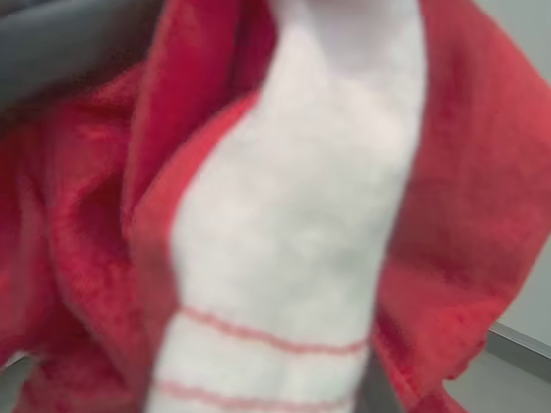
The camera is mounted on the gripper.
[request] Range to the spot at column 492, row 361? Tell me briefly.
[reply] Maybe 73.8 cm.
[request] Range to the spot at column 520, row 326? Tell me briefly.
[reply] Maybe 67.3 cm.
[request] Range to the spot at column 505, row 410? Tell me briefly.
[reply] Maybe 68.4 cm.
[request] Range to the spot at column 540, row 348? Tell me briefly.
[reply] Maybe 66.9 cm.
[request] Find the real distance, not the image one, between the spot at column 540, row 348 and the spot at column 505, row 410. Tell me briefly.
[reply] The distance is about 9.8 cm.
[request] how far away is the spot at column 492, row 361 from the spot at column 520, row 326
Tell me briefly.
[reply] approx 9.4 cm
